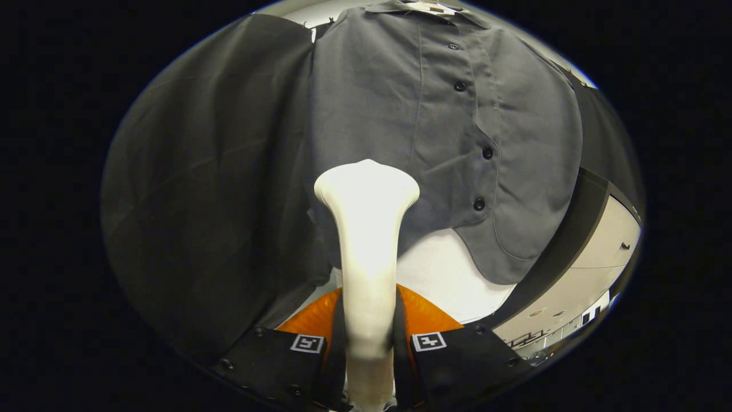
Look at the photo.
Input: what depth is point (293, 192) at
Roughly is fine.
Output: 86 cm.
Input: How much distance separates the camera from point (358, 340)? Roughly is fine.
Output: 9 cm.
Input: depth of point (424, 226)
Roughly is fine.
Output: 23 cm.
